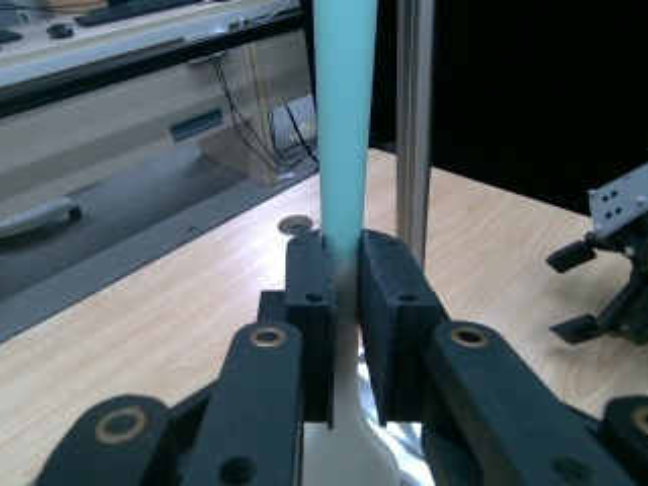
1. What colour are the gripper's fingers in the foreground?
Black
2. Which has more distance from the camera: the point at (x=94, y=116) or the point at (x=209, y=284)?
point at (x=94, y=116)
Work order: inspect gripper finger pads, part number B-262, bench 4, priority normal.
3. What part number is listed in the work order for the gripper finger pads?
The part number listed is B-262.
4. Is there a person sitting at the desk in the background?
No
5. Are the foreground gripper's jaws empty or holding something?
Holding something
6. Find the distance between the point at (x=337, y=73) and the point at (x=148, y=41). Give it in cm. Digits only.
142.1
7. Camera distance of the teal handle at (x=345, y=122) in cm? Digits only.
8.5
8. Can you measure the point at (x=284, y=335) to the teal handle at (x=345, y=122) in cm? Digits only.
4.2
